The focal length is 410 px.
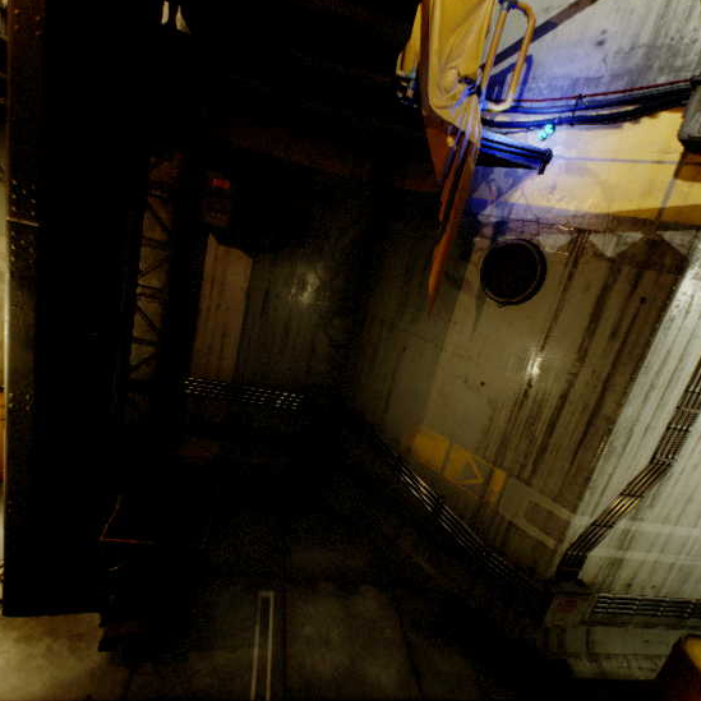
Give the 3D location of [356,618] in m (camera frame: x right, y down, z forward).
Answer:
(0.08, 3.38, 5.14)

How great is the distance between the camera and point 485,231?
5.46m

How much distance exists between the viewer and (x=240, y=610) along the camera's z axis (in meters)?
4.88

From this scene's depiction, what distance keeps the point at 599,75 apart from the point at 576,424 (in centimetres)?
388

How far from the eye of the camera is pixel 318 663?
450 centimetres

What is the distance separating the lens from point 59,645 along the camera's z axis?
408cm

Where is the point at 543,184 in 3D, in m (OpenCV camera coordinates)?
(2.33, -2.00, 4.93)

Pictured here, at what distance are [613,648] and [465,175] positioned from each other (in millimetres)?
6434

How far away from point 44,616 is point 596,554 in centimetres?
632

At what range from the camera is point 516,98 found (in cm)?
513

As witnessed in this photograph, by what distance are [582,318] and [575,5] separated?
3.55m

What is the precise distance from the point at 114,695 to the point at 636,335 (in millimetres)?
6227

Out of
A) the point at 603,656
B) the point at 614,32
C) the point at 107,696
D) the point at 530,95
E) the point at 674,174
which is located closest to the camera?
the point at 107,696

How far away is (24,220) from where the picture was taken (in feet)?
10.5

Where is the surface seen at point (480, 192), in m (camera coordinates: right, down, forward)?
(1.75, -2.13, 5.50)

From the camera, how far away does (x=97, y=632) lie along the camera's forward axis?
4.28 metres

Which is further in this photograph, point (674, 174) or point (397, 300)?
point (397, 300)

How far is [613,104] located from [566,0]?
58.5 inches

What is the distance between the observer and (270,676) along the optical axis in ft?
14.0

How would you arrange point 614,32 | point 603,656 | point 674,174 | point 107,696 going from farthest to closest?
point 603,656, point 614,32, point 674,174, point 107,696

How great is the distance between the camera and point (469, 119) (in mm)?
4604

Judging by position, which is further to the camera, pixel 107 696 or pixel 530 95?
pixel 530 95
